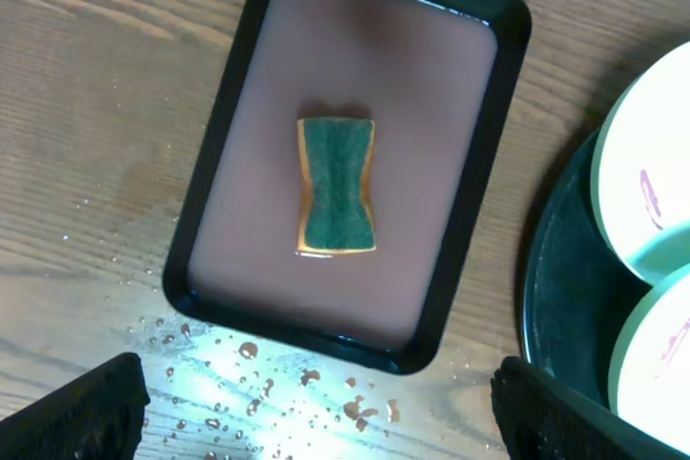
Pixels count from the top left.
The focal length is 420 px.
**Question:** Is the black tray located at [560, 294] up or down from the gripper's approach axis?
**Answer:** In the gripper's own frame, pointing straight at the black tray located at [560, 294] requires the gripper to move down.

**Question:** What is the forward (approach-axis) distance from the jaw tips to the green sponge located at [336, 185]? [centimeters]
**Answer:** Something like 19.5 centimeters.

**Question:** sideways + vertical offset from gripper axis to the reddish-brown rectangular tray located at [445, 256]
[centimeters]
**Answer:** Go 9.4 centimeters right and 8.2 centimeters down.

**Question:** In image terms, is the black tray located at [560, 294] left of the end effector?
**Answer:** No

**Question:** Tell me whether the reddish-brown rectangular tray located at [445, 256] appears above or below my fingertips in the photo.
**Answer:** In the photo, the reddish-brown rectangular tray located at [445, 256] is above the fingertips.

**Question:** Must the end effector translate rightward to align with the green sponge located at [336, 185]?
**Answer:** Yes

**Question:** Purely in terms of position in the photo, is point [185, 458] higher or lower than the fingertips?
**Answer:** Point [185, 458] is lower in the photo.

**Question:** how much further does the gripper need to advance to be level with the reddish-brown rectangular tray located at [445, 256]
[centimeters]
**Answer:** 20.1 centimeters or so.

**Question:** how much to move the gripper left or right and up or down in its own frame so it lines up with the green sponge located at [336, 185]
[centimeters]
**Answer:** It's 1.1 centimeters right and 2.4 centimeters down in the gripper's frame.

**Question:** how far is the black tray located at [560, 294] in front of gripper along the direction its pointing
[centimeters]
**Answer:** Estimated 19.4 centimeters.

